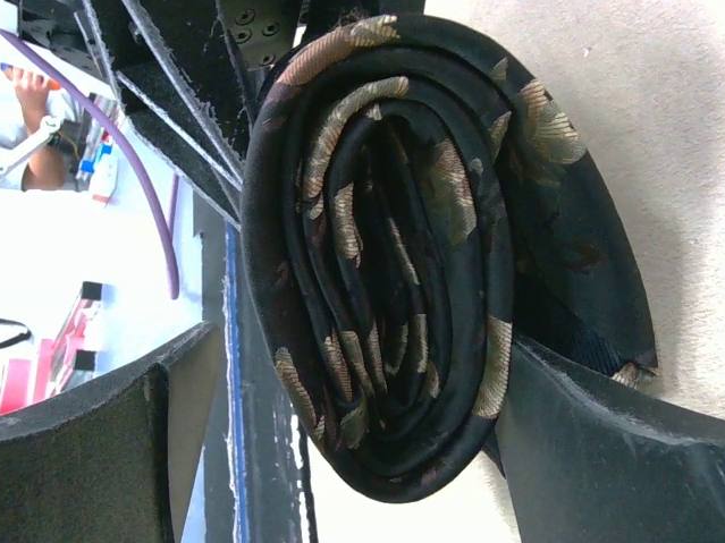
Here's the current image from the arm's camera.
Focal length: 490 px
Question: Need to know the nearer one: the spot at pixel (351, 297) or the spot at pixel (656, 90).
Answer: The spot at pixel (351, 297)

Question: How far is the spot at pixel (213, 443) from where the picture was taken?
Answer: 0.312 m

Question: Estimate the camera's range to the spot at pixel (714, 121).
Answer: 0.123 m

Question: Identify whichever of the spot at pixel (304, 214) and the spot at pixel (157, 108) lies farther from the camera.
Answer: The spot at pixel (157, 108)

Question: distance camera the spot at pixel (541, 160)
Answer: 0.105 m

Question: Measure how far the spot at pixel (213, 443) and the spot at pixel (714, 121) are from each other.
Answer: 0.302 m

